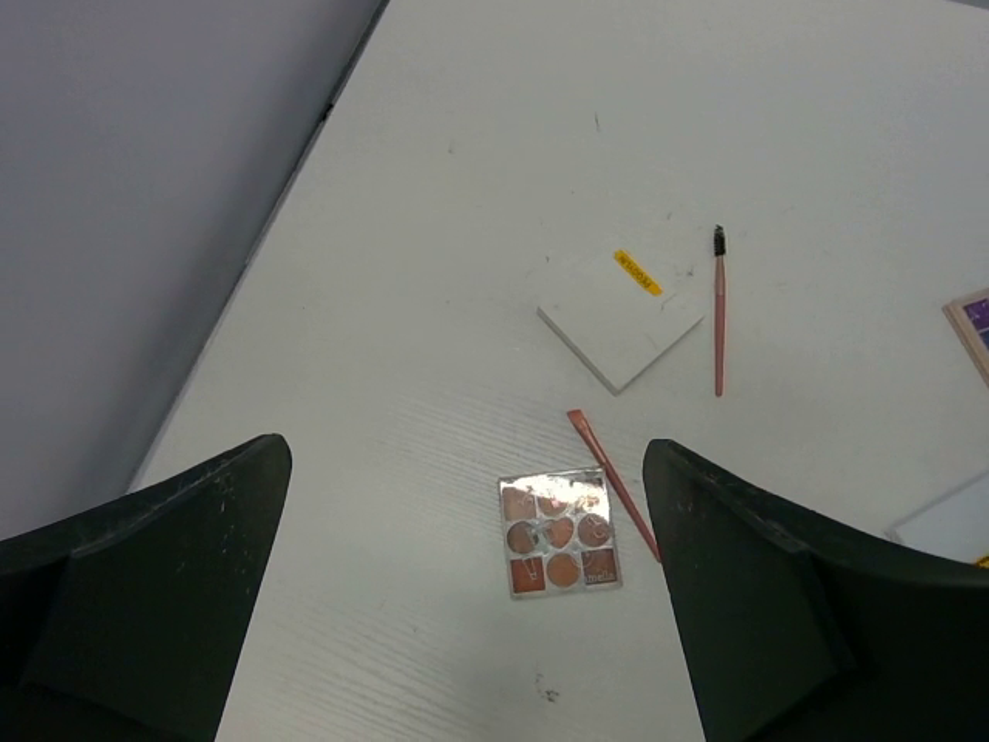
<question>need to line the fingers up with the brown eyeshadow palette seen at column 558, row 532, which way, left or right? Answer in a sentence.</question>
<answer>I'd say right.</answer>
<question>gripper to the yellow label seen at column 623, row 258: go left or go right? Answer in a sentence.</question>
<answer>That's right.</answer>
<question>Ignoring left-right and up-down, how far ahead of the fingers along the tool axis is the yellow label seen at column 623, row 258? No need to be exact. Tell me briefly.</question>
<answer>230 mm in the pointing direction.</answer>
<question>The brown eyeshadow palette seen at column 558, row 532: how far in front of the fingers, along the direction the hand points? No need to be exact. Tell me briefly.</question>
<answer>73 mm from the fingertips.</answer>
